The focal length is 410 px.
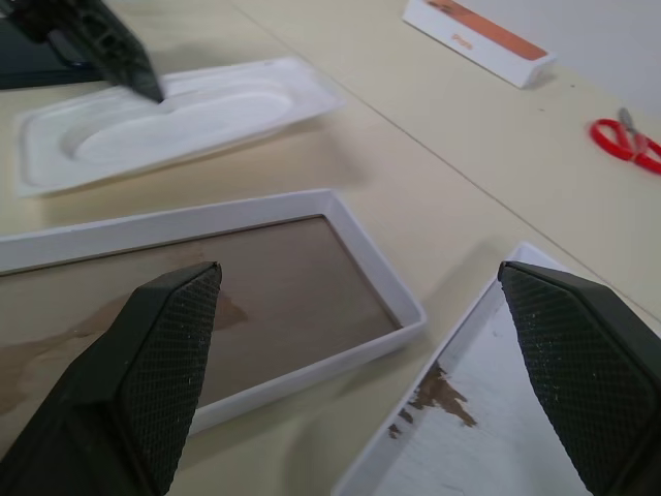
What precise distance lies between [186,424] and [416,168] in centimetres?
26.9

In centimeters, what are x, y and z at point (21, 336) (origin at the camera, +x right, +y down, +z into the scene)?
(-11.2, 3.3, 14.8)

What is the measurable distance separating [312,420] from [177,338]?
10.5 centimetres

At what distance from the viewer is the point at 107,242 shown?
0.570 feet

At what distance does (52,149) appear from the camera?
8.89 inches

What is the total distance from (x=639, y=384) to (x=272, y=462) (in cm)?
12.5

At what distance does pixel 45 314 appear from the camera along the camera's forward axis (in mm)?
156

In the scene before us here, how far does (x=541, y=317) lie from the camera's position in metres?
0.083

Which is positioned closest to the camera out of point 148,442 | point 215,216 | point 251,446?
point 148,442

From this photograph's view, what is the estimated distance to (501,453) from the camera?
0.168m

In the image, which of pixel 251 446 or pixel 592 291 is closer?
pixel 592 291

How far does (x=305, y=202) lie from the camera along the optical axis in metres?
0.226

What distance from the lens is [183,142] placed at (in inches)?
9.90

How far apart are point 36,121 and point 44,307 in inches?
5.45

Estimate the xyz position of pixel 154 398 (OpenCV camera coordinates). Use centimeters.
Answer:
(-2.7, 2.4, 6.4)

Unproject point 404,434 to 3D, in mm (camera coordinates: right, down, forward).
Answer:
(32, 76, 166)

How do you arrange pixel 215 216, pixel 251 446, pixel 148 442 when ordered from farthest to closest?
pixel 215 216 → pixel 251 446 → pixel 148 442

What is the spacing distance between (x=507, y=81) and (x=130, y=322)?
542 millimetres

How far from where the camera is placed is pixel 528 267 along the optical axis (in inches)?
3.59

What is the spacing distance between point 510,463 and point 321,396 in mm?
82

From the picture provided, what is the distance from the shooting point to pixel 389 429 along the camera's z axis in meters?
0.166

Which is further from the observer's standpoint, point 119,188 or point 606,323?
point 119,188
